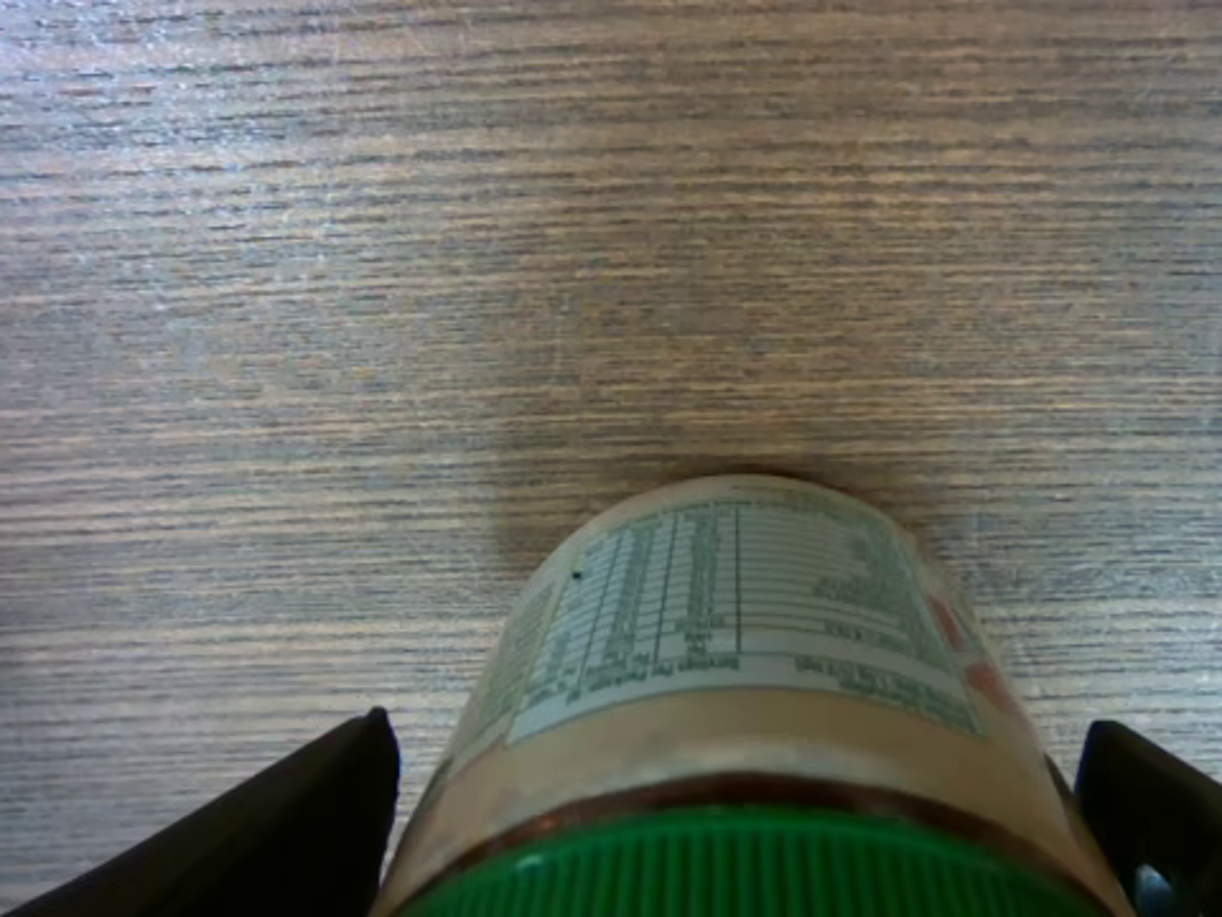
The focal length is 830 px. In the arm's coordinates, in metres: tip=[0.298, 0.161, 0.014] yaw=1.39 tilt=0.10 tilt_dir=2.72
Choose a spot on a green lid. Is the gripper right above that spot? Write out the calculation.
Green lid: at (683, 862)
Spot straight below the gripper: (730, 637)
Offset right in the image ≈ -0.004 m
Offset up in the image ≈ 0.020 m, ignoring height (the point only appears below the landing spot because of the viewpoint)
Image right, in the arm's axes = (cos(yaw), sin(yaw)) = (cos(1.39), sin(1.39)) = (0.180, 0.984)
Image up, in the arm's axes = (-sin(yaw), cos(yaw)) = (-0.984, 0.180)
Move = offset right × image right + offset up × image up = -0.004 × (0.180, 0.984) + 0.020 × (-0.984, 0.180) = (-0.020, 0.000) m
New position = tip + move = (0.298, 0.161) + (-0.020, 0.000) = (0.278, 0.161) m
Length of the move = √((-0.020)² + 0.000²) = 0.02000 m
Lined up (within 0.02 m)? 0.02000 ≥ 0.02, so no
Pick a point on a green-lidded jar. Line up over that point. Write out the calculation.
Green-lidded jar: at (747, 739)
Spot straight below the gripper: (730, 637)
Offset right in the image ≈ 0.001 m
Offset up in the image ≈ 0.024 m, ignoring height (the point only appears below the landing spot because of the viewpoint)
Image right, in the arm's axes = (cos(yaw), sin(yaw)) = (cos(1.39), sin(1.39)) = (0.180, 0.984)
Image up, in the arm's axes = (-sin(yaw), cos(yaw)) = (-0.984, 0.180)
Move = offset right × image right + offset up × image up = 0.001 × (0.180, 0.984) + 0.024 × (-0.984, 0.180) = (-0.023, 0.005) m
New position = tip + move = (0.298, 0.161) + (-0.023, 0.005) = (0.275, 0.166) m
Length of the move = √((-0.023)² + 0.005²) = 0.024 m
Lined up to begin with (within 0.02 m)? 0.024 ≥ 0.02, so no
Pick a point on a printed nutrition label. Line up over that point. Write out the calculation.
Printed nutrition label: at (747, 589)
Spot straight below the gripper: (730, 637)
Offset right in the image ≈ 0.002 m
Offset up in the image ≈ 0.025 m
Image right, in the arm's axes = (cos(yaw), sin(yaw)) = (cos(1.39), sin(1.39)) = (0.180, 0.984)
Image up, in the arm's axes = (-sin(yaw), cos(yaw)) = (-0.984, 0.180)
Move = offset right × image right + offset up × image up = 0.002 × (0.180, 0.984) + 0.025 × (-0.984, 0.180) = (-0.024, 0.006) m
New position = tip + move = (0.298, 0.161) + (-0.024, 0.006) = (0.274, 0.167) m
Length of the move = √((-0.024)² + 0.006²) = 0.025 m
Lined up to begin with (within 0.02 m)? 0.025 ≥ 0.02, so no
